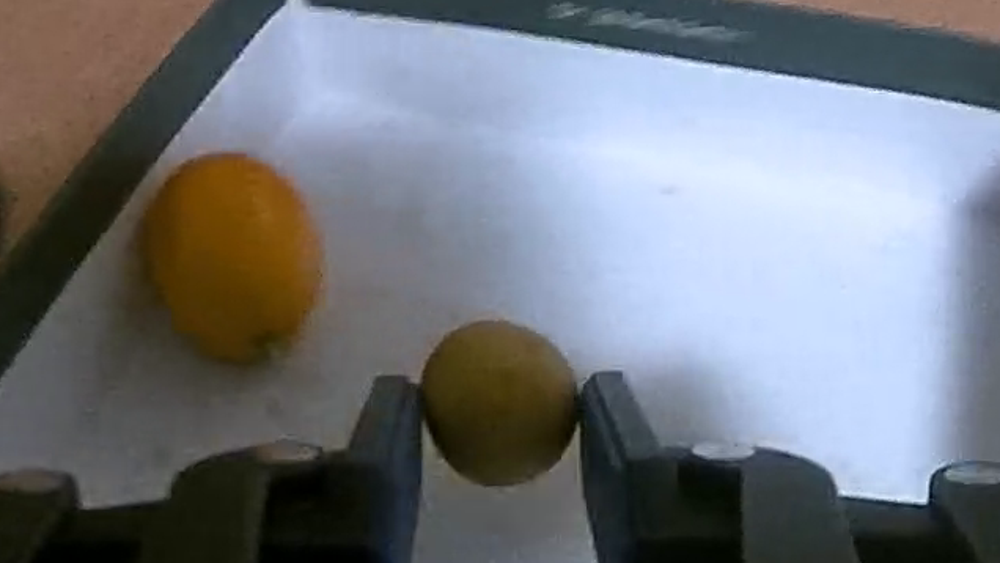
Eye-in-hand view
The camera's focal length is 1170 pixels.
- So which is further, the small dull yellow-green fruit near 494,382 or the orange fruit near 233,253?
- The orange fruit.
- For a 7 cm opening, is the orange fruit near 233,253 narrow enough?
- Yes.
